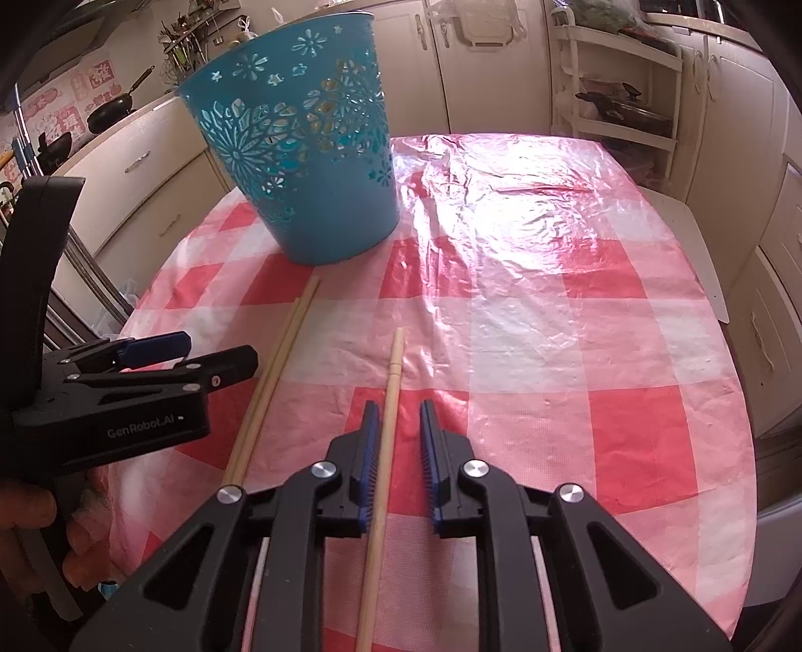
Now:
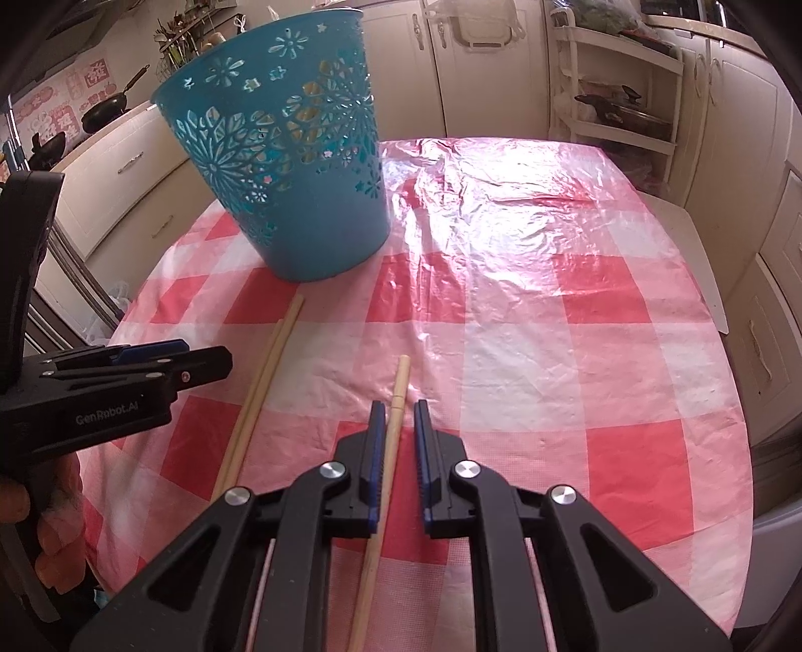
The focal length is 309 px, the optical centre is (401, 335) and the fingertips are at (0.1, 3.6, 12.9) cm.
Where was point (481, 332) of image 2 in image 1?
[487, 305]
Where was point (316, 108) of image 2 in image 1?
[332, 102]
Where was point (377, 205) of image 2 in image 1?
[388, 194]
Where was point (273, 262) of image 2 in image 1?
[289, 247]
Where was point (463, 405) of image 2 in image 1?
[471, 369]
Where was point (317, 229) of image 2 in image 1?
[332, 214]
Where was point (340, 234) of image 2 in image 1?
[353, 220]
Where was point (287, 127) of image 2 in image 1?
[307, 118]
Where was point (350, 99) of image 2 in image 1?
[363, 94]
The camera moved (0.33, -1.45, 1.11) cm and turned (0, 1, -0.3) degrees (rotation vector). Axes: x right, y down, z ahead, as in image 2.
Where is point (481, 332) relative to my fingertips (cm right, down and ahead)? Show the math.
In image 1: (487, 305)
Lens distortion: small
Without the rotation = (487, 305) rotated by (0, -1, 0.3) degrees = (481, 306)
Disparity in y = 306 − 332 = -26 px
Pixels from centre = 306 − 335 = -29 px
Depth = (focal length × move down − pixels from centre × move ahead) ÷ disparity = (309 × (-1.45) − (-29) × 1.11) ÷ (-26) = (-448.05 − (-32.19)) ÷ (-26) = -415.86 ÷ (-26) = 16.0 cm
Right of the camera ≈ 4.3 cm
Down from the camera ≈ -0.2 cm
Offset = (right, down, depth) − fingertips = (4.3, -0.2, 16.0) − (0.1, 3.6, 12.9) = (4.2, -3.8, 3.1) cm
Between the fingers? no
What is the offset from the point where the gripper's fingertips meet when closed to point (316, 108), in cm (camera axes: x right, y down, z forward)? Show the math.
In image 1: (332, 102)
Lens distortion: too large to triangulate
Depth ≈ 11.4 cm
Right of the camera ≈ -4.1 cm
Down from the camera ≈ -10.9 cm
Offset = (right, down, depth) − fingertips = (-4.1, -10.9, 11.4) − (0.1, 3.6, 12.9) = (-4.2, -14.5, -1.5) cm
Between the fingers? no
